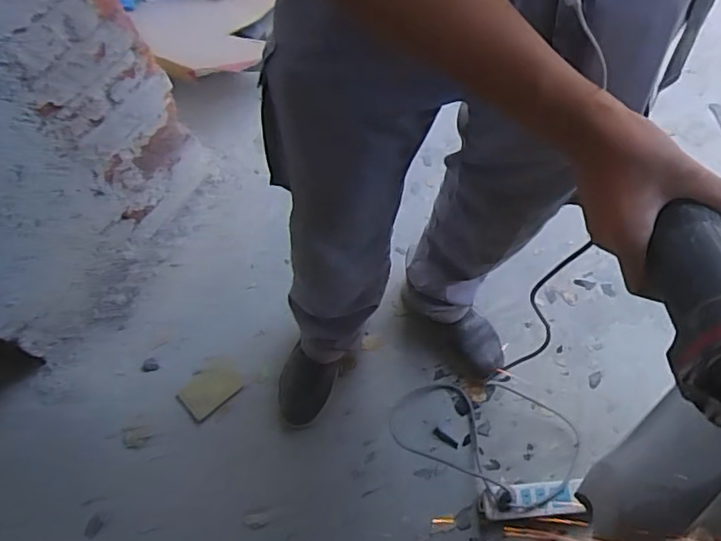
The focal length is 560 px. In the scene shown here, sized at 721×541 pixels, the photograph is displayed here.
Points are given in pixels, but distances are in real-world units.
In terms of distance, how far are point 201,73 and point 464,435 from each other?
0.961m

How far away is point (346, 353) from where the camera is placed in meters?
1.079

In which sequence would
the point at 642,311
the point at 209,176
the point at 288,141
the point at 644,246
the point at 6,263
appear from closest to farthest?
1. the point at 644,246
2. the point at 288,141
3. the point at 6,263
4. the point at 642,311
5. the point at 209,176

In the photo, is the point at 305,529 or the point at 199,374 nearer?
the point at 305,529

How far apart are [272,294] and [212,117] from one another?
1.446ft

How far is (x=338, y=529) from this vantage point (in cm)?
99.1

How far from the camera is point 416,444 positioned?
102.5 centimetres

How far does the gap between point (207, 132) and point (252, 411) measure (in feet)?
2.072

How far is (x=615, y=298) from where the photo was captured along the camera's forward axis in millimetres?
1103

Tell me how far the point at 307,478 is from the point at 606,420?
1.840 feet

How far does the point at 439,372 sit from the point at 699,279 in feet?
2.535

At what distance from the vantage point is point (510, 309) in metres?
1.117

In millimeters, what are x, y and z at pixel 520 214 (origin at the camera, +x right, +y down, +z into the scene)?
(207, -72, 715)

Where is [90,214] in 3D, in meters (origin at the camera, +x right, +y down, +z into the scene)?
(-0.483, -0.101, 1.063)

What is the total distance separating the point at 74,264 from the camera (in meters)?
1.083

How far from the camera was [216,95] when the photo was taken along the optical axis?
51.46 inches

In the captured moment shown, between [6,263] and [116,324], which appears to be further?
[116,324]

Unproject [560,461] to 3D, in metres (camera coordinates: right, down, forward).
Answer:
(0.362, 0.346, 0.994)

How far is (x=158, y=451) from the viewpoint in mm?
1059

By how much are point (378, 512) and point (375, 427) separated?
144 millimetres

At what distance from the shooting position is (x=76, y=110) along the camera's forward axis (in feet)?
3.029

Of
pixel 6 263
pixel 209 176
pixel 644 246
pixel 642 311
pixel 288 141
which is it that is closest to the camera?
pixel 644 246
